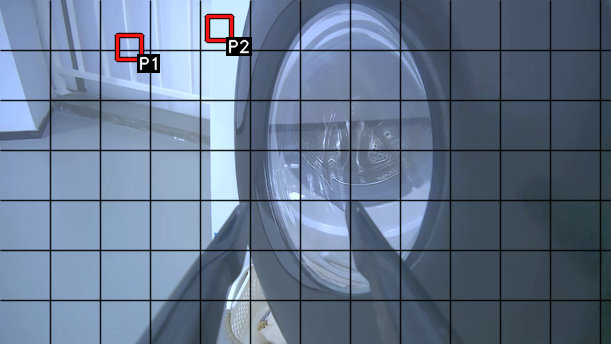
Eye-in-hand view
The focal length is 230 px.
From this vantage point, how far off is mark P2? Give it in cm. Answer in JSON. {"estimate_cm": 39.2}
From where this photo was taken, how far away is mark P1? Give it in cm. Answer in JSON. {"estimate_cm": 105.8}
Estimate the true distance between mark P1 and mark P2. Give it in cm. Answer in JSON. {"estimate_cm": 100.5}
